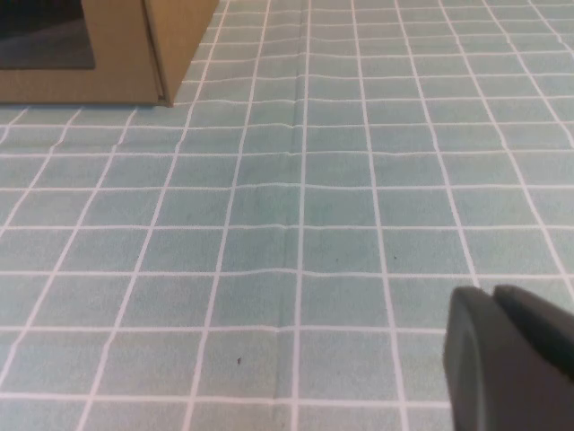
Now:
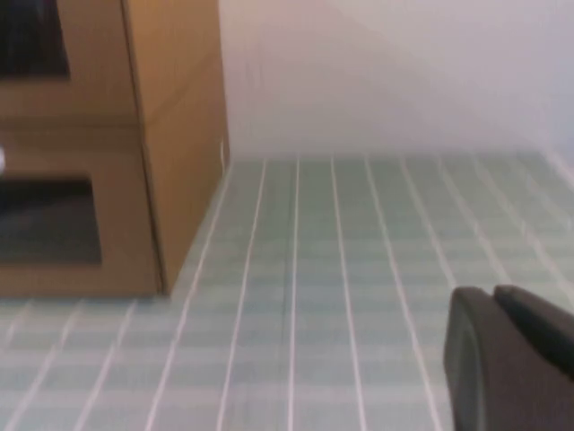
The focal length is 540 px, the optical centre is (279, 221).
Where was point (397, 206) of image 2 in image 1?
[422, 20]
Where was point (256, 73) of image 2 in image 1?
out of view
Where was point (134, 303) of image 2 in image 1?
[136, 109]
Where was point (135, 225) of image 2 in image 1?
[132, 18]
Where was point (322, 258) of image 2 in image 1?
[336, 71]
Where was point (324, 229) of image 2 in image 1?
[339, 42]
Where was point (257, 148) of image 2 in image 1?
out of view
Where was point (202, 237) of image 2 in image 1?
[206, 47]
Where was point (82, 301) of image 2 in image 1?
[80, 105]
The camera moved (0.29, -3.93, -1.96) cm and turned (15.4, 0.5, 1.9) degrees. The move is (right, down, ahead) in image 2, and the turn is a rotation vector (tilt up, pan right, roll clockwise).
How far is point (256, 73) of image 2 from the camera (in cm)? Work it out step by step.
In image 1: out of view, so can't triangulate
Depth by eye ≈ 74.3 cm
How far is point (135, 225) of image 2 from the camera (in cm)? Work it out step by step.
In image 1: (132, 18)
Lens distortion: small
Corrected for the turn = (132, 18) rotated by (-15.4, -0.5, -1.9) degrees = (132, 176)
Shift in y = 176 − 225 = -49 px
Pixels from centre = 176 − 221 = -45 px
Depth = (focal length × move down − pixels from centre × move ahead) ÷ shift = (540 × (-3.93) − (-45) × (-1.96)) ÷ (-49) = (-2122.2 − 88.2) ÷ (-49) = -2210.4 ÷ (-49) = 45.1 cm
